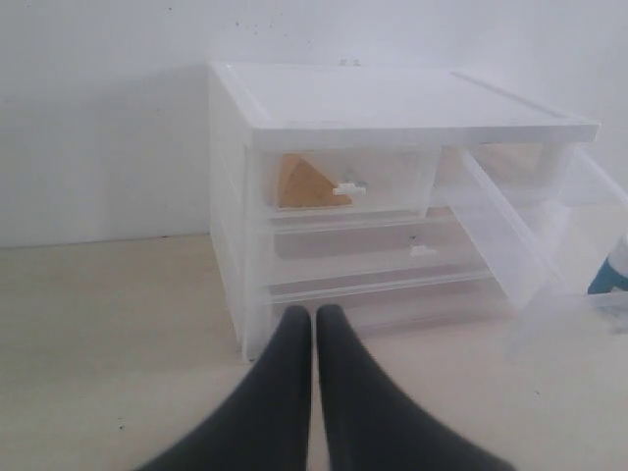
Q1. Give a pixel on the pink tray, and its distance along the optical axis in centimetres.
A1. Pink tray not found

Q2. What's the depth of pixel (x=389, y=271) in this frame? Use centimetres. A rough figure will do. Digits only.
A2. 49

Q3. Find the depth of the chest at pixel (x=392, y=103). Use centimetres. A rough figure will do. Digits only.
A3. 48

Q4. What's the straight distance from pixel (x=444, y=142) over to pixel (x=323, y=187)? Use centimetres. A rough figure will do. Digits only.
A4. 11

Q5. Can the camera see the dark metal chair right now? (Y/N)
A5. N

